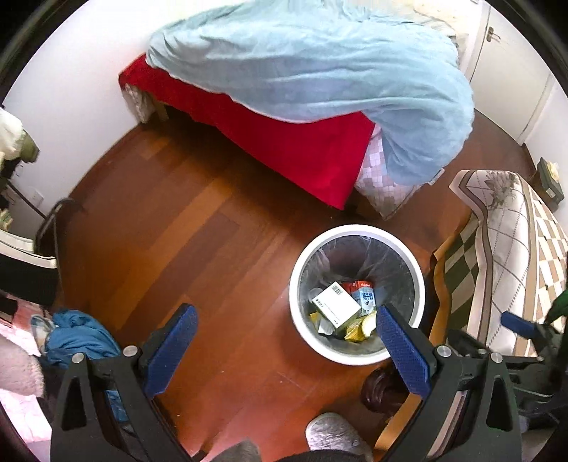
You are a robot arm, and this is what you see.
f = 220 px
shallower of the spot at pixel (249, 247) and the spot at pixel (106, 196): The spot at pixel (249, 247).
nearer item, the spot at pixel (378, 181) vs the spot at pixel (415, 278): The spot at pixel (415, 278).
the spot at pixel (106, 196)–the spot at pixel (133, 339) distance: 77.2 centimetres.
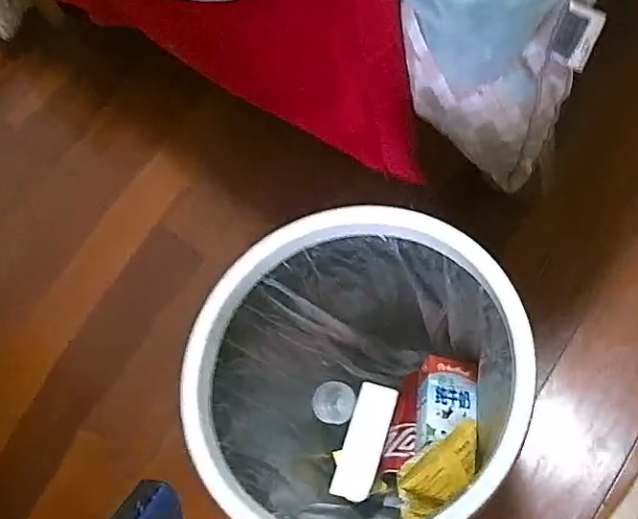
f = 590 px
shallower of the spot at pixel (49, 453) and the spot at pixel (183, 216): The spot at pixel (49, 453).
nearer item, the spot at pixel (528, 502) vs the spot at pixel (473, 176): The spot at pixel (528, 502).
the spot at pixel (528, 502)–the spot at pixel (183, 216) distance: 63.8 centimetres.
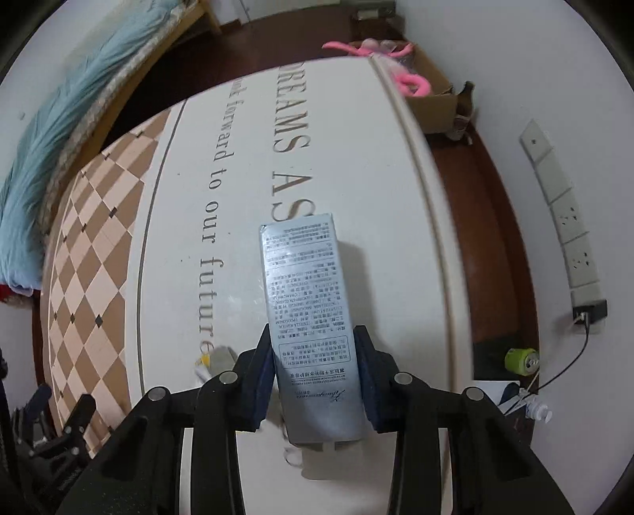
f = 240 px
shallower of the spot at pixel (255, 108) and the spot at pixel (306, 172): The spot at pixel (306, 172).
nearer item, the spot at pixel (347, 153) vs the spot at pixel (489, 245): The spot at pixel (347, 153).
the spot at pixel (306, 172)–the spot at pixel (384, 110) distance: 8.9 centimetres.
